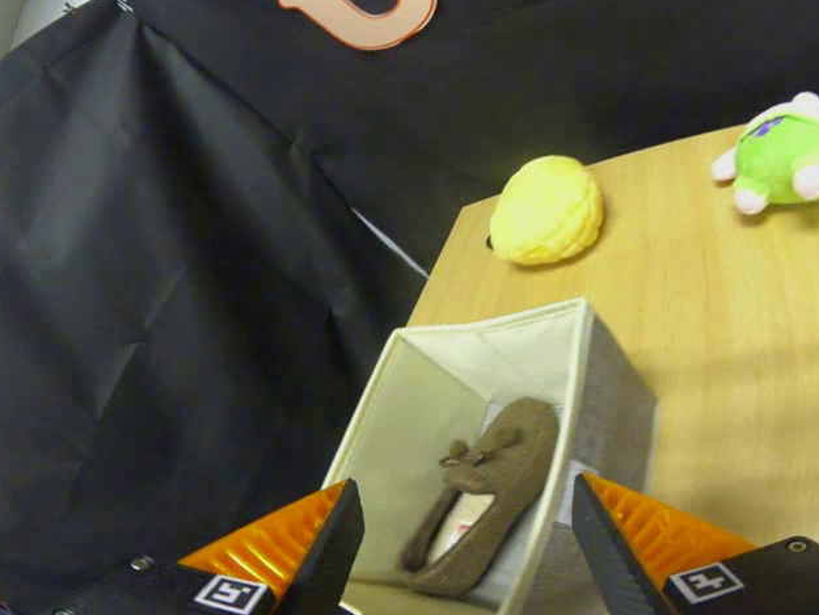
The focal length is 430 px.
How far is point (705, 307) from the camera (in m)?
0.390
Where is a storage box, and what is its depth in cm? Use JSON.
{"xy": [457, 367], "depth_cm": 38.9}
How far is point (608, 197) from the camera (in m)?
0.603
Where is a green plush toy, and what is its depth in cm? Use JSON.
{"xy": [784, 161], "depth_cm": 30.4}
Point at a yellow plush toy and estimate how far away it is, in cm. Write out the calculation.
Location: (545, 220)
Edges: (494, 210), (602, 210)
Size in the image = 602 - 494 = 108 px
True size ≈ 13.8 cm
Depth = focal length × true size / size in the image = 430 × 13.8 / 108 = 54.9 cm
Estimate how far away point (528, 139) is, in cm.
76.6
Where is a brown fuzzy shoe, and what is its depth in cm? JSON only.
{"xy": [498, 470], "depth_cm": 34.8}
